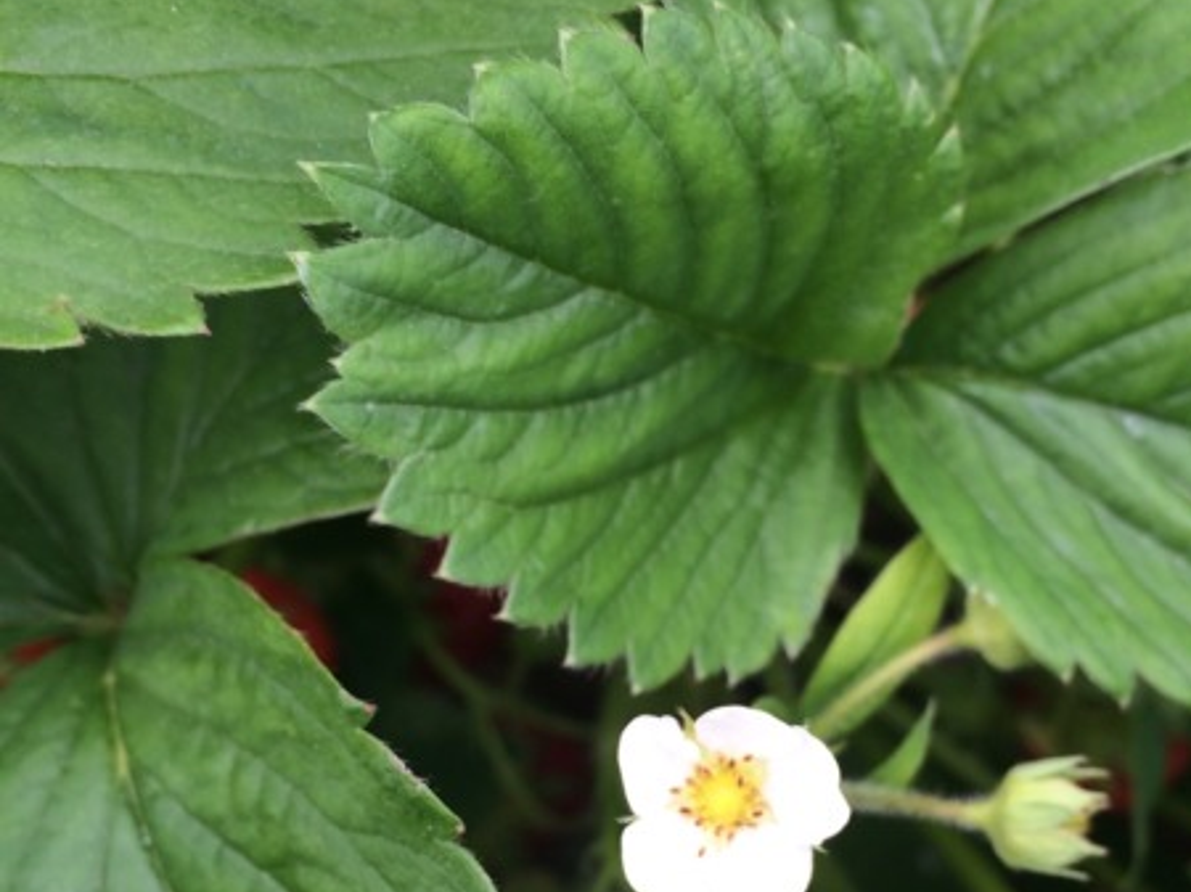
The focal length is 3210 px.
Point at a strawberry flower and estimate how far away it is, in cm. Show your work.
Location: (726, 811)
Edge pixels: (628, 803), (848, 819)
Apparent span = √((848 - 628)² + (819 - 803)²) = 221 px
True span ≈ 1.7 cm
Depth = focal length · true span / apparent span = 3210 · 1.7 / 221 = 24.7 cm
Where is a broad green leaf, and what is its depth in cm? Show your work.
Location: (636, 326)
Edge pixels: (520, 618), (758, 25)
Apparent span = √((758 - 520)² + (618 - 25)²) = 639 px
True span ≈ 5.0 cm
Depth = focal length · true span / apparent span = 3210 · 5.0 / 639 = 25.1 cm
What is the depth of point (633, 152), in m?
0.244
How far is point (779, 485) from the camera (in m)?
0.266
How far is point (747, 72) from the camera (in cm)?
24.4
